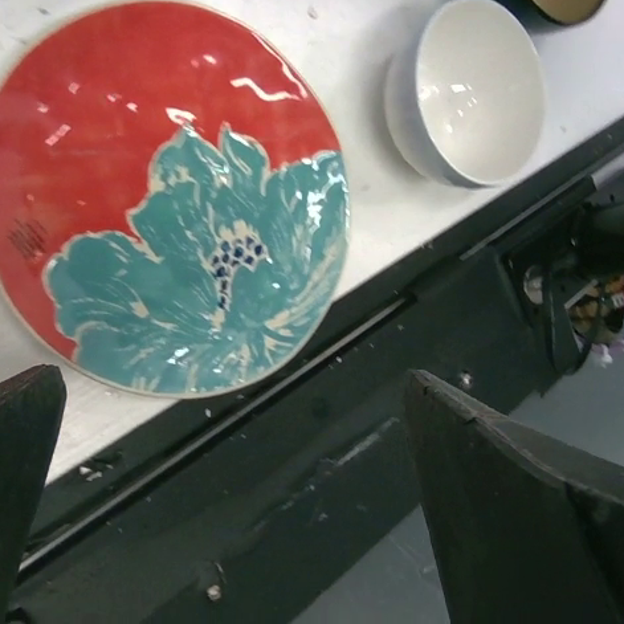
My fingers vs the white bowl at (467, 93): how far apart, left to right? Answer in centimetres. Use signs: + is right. 15.4
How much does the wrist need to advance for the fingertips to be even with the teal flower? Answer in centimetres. 13.4
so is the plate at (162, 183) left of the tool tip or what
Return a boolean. true
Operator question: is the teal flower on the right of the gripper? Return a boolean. false
